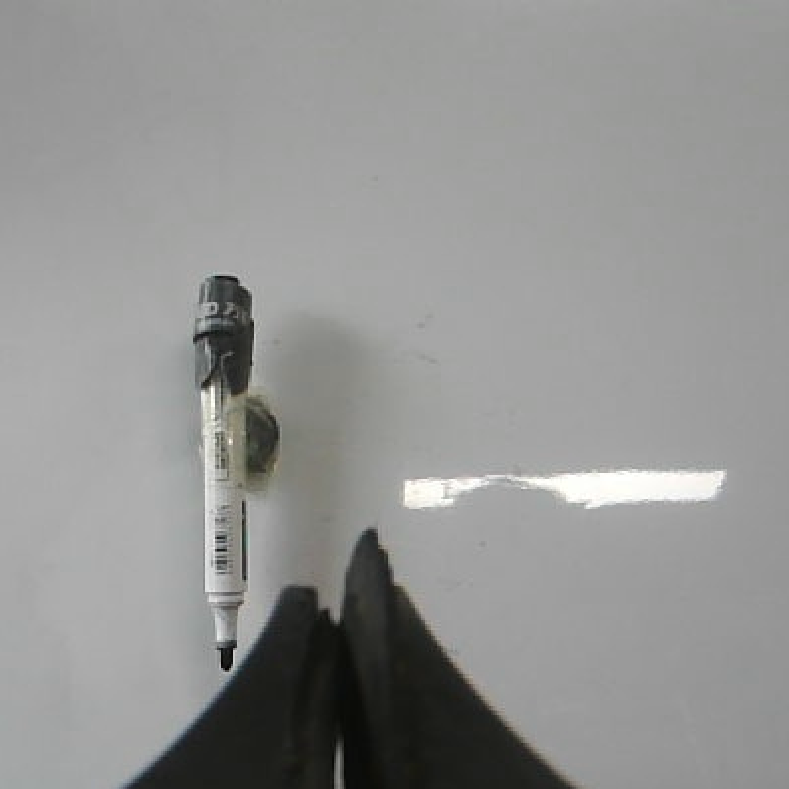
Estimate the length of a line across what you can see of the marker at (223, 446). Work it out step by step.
Real size ≈ 14.0 cm
Endpoints: (223, 277), (223, 668)
Apparent size = 668 - 277 = 391 px
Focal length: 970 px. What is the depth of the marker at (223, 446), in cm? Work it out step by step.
Depth = focal length * real size / apparent size = 970 * 14.0 / 391 = 34.7 cm
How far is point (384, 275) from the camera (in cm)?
37.9
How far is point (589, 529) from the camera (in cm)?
36.4
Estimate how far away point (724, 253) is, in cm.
37.9
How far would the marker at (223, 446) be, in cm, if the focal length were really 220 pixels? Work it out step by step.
Depth = focal length * real size / apparent size = 220 * 14.0 / 391 = 7.9 cm
